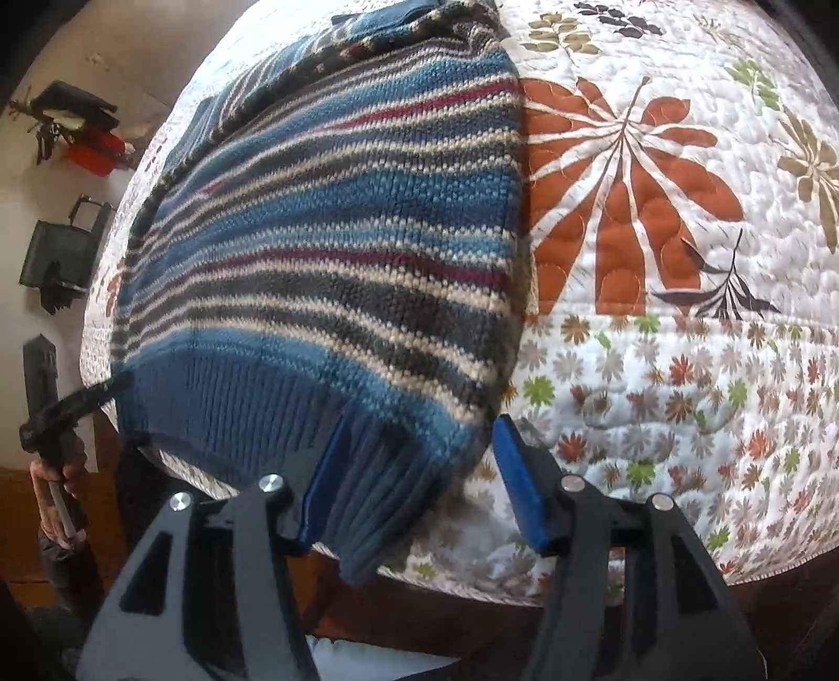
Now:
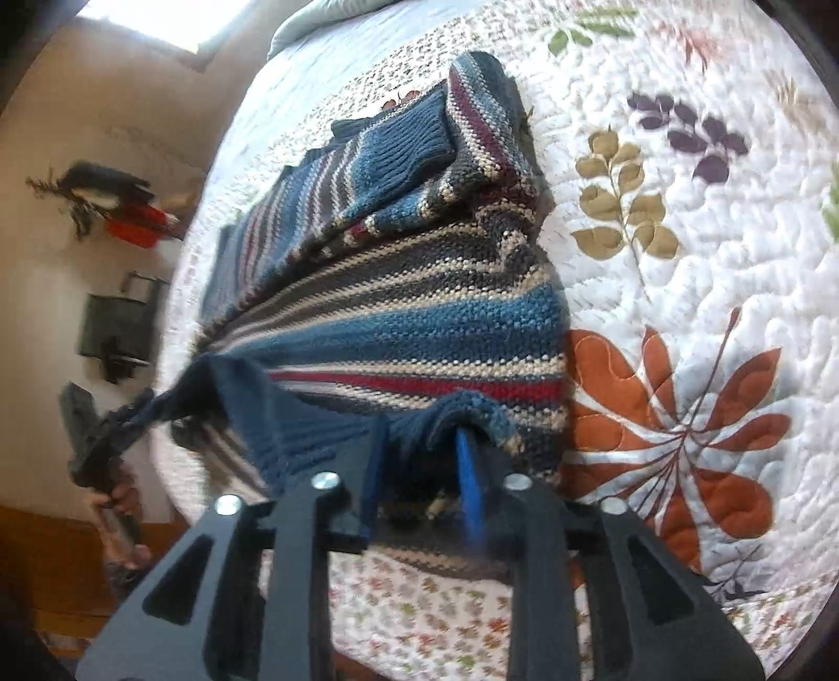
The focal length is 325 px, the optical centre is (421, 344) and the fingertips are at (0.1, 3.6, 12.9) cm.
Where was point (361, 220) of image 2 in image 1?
[359, 40]
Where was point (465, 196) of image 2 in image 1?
[447, 19]
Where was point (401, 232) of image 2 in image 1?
[391, 43]
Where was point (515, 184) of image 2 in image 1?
[483, 13]
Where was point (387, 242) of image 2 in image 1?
[376, 55]
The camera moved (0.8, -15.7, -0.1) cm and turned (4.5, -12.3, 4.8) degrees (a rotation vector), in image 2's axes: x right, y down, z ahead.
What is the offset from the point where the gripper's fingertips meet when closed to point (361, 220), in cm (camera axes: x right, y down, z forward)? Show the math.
Same point in image 1: (359, 40)
Lens distortion: too large to triangulate
Depth by eye ≈ 21.2 cm
Right of the camera ≈ -4.2 cm
Down from the camera ≈ -8.7 cm
Offset = (right, down, depth) − fingertips = (-4.2, -8.7, 21.2) − (0.1, 3.6, 12.9) = (-4.3, -12.3, 8.3) cm
Between the fingers? no
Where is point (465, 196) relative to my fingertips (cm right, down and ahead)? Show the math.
Same point in image 1: (447, 19)
Lens distortion: too large to triangulate
Depth by eye ≈ 16.2 cm
Right of the camera ≈ 2.4 cm
Down from the camera ≈ -8.1 cm
Offset = (right, down, depth) − fingertips = (2.4, -8.1, 16.2) − (0.1, 3.6, 12.9) = (2.3, -11.7, 3.3) cm
Between the fingers? no
